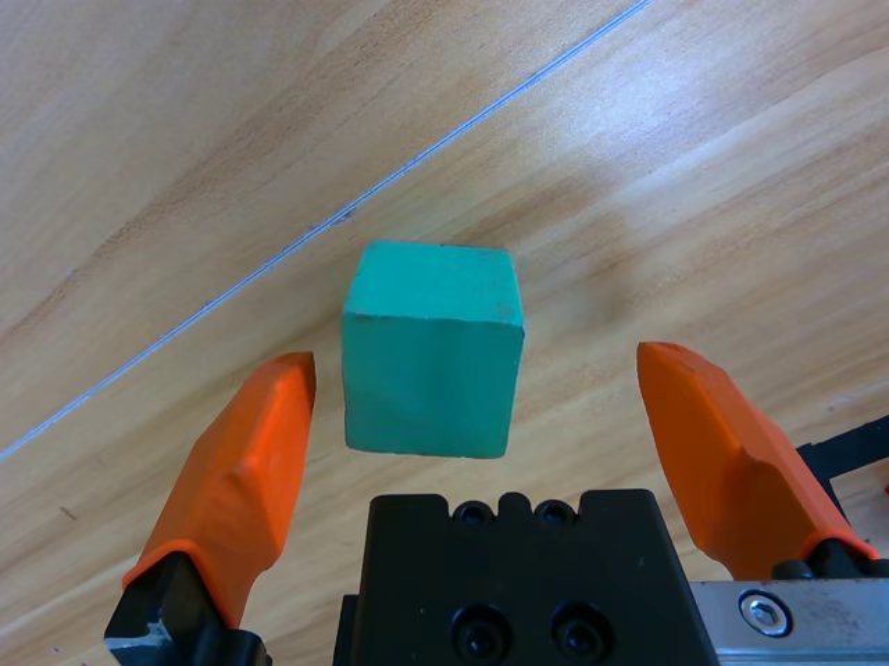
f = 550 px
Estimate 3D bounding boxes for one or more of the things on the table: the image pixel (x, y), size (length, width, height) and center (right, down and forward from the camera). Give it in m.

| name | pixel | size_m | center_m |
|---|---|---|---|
| green cube | [432, 335] | [0.041, 0.039, 0.041] | [-0.003, 0.002, 0.143] |

